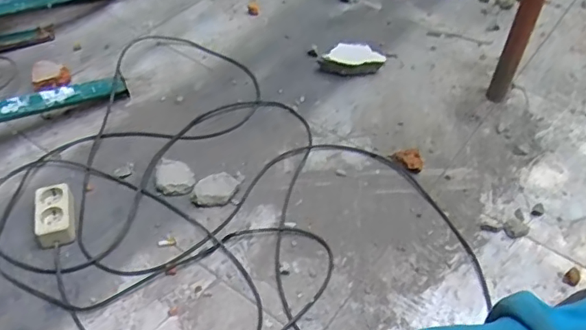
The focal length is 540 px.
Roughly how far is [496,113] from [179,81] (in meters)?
0.706

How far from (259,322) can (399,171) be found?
40.3 cm

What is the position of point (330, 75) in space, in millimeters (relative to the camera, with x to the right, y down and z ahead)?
(86, -207, 1250)

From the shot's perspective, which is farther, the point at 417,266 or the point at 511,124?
the point at 511,124

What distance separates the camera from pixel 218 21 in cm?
138.7

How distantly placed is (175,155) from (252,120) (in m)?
0.186

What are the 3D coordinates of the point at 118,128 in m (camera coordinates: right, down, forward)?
(-0.357, -0.074, 1.107)

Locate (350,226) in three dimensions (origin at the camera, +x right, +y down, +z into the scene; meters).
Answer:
(0.103, 0.109, 0.964)

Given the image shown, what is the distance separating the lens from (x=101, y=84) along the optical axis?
1.124 m

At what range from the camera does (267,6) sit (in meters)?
1.446

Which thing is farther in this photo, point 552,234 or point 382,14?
point 382,14

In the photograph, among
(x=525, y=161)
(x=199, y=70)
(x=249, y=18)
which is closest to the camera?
(x=525, y=161)

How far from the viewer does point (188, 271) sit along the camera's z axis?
2.919 feet

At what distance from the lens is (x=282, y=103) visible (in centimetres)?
118.7

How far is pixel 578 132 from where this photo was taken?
117.2cm

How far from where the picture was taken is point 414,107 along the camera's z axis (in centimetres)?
119.4

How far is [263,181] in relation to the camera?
40.38 inches

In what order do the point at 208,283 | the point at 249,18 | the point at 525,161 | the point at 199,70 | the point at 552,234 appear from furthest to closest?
the point at 249,18 > the point at 199,70 > the point at 525,161 > the point at 552,234 > the point at 208,283

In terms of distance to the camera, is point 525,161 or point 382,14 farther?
point 382,14

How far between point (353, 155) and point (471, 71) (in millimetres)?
431

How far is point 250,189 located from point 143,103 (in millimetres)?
338

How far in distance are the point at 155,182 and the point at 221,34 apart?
50.3cm

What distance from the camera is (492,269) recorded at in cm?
91.2
